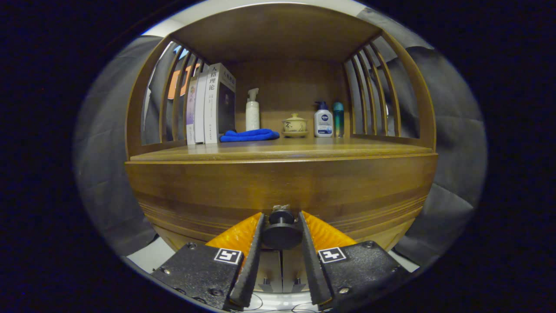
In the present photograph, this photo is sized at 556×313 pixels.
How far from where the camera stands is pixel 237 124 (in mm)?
455

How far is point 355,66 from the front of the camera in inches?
12.33

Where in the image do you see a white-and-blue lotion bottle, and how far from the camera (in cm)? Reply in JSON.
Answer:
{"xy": [323, 121], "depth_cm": 42.1}

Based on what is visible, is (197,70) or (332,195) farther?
(197,70)

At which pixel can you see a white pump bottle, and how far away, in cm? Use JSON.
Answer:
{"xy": [253, 114], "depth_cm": 40.5}

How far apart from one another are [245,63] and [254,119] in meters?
0.282

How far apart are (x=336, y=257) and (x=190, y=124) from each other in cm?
40.8

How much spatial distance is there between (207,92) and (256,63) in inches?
10.40

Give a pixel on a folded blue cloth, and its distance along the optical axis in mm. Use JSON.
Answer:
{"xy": [249, 135], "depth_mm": 334}

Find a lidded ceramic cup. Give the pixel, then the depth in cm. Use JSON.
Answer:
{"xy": [295, 125], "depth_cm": 38.5}

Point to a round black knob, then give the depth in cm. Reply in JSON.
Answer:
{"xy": [281, 232], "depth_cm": 9.9}

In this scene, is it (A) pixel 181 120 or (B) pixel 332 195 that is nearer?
(B) pixel 332 195

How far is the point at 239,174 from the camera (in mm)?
128

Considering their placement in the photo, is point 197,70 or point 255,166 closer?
point 255,166

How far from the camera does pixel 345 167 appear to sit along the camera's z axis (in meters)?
0.128

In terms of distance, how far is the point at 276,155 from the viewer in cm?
12.9

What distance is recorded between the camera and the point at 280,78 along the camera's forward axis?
41.8 centimetres

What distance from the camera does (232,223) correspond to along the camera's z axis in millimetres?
141

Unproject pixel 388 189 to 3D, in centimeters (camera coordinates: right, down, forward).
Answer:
(13.8, 4.6, 13.6)

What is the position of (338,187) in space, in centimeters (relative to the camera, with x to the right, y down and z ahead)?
(5.8, 3.4, 13.3)

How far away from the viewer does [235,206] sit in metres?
0.136

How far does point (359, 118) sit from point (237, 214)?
45.6cm

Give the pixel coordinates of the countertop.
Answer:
(347,150)
